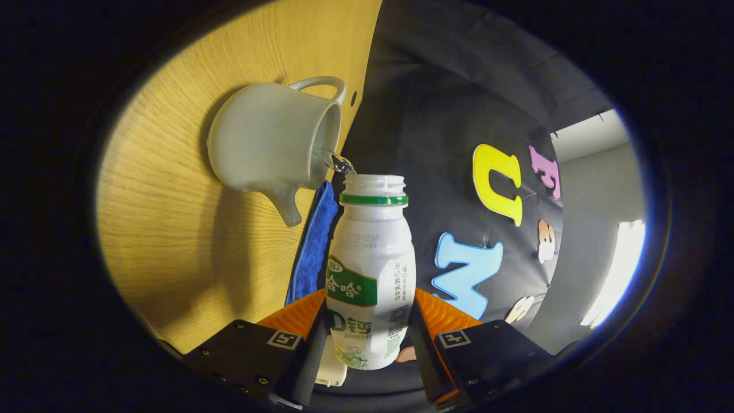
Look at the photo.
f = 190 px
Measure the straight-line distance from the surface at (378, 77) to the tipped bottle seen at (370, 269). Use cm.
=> 71.0 centimetres
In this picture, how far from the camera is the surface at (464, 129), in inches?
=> 22.4 inches
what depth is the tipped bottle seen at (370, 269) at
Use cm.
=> 8.7 centimetres
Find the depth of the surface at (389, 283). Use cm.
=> 9.0 centimetres
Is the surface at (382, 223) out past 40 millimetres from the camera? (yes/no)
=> yes
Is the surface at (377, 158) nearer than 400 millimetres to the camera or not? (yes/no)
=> no
